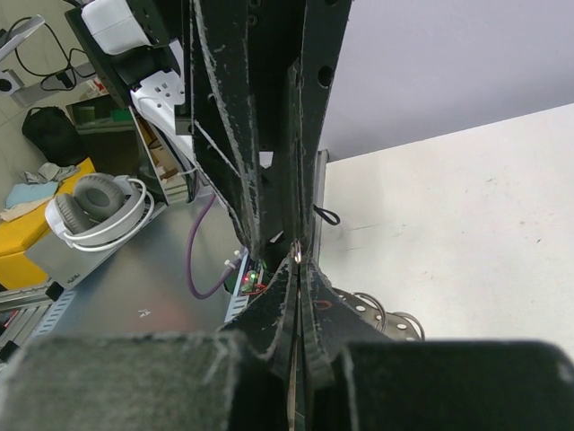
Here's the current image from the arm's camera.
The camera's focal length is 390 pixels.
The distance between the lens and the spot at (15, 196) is 248.1cm.
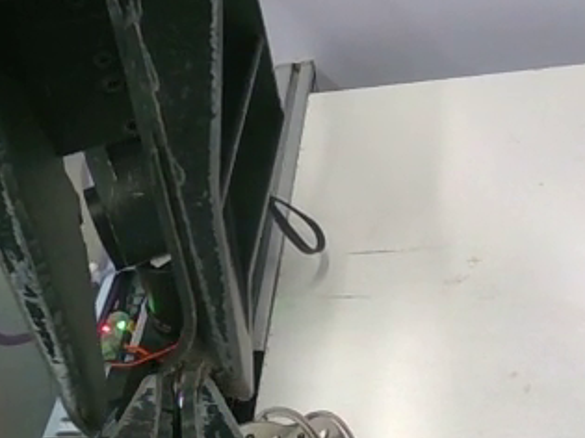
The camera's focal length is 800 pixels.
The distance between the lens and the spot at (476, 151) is 60.2cm.
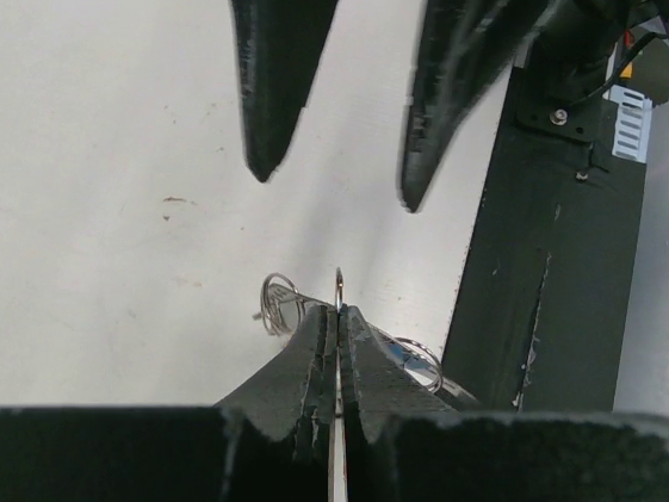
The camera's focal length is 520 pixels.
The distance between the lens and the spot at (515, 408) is 36.5cm.
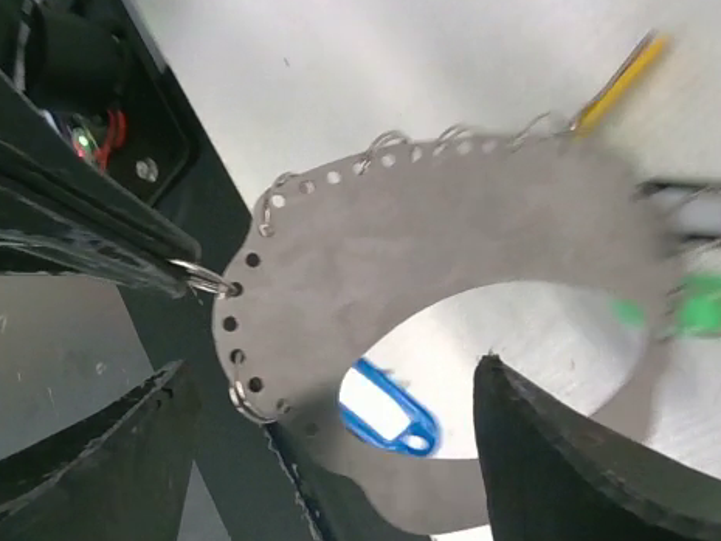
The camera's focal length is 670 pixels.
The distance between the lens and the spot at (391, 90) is 32.3cm.
